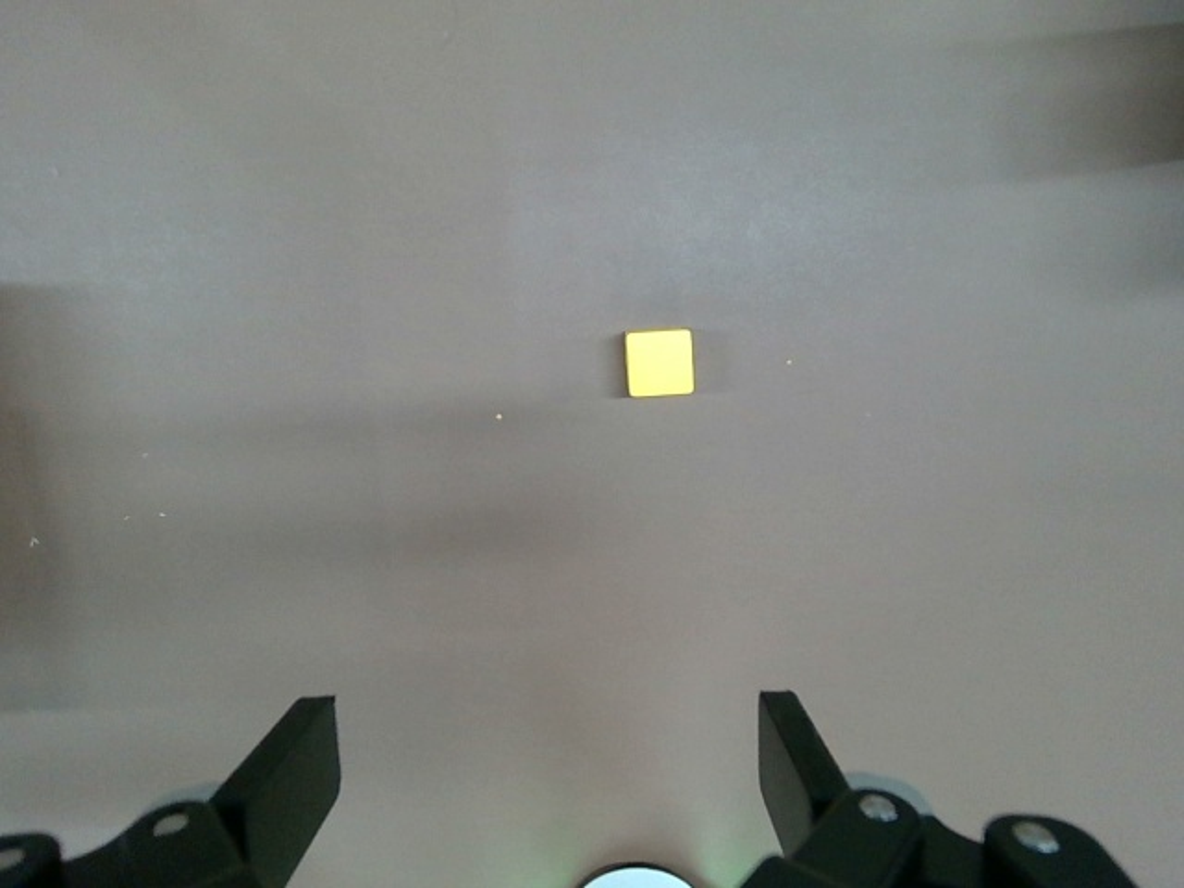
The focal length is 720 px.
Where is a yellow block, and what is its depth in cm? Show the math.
Location: (659, 359)
Edges: (657, 329), (661, 394)
Apparent size = sqrt((661 - 657)^2 + (394 - 329)^2) = 65 px
True size: about 5.0 cm
Distance from the camera = focal length * true size / apparent size = 720 * 5.0 / 65 = 55.4 cm
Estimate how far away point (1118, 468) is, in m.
0.611
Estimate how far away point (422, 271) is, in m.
0.589
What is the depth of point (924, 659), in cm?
65.1
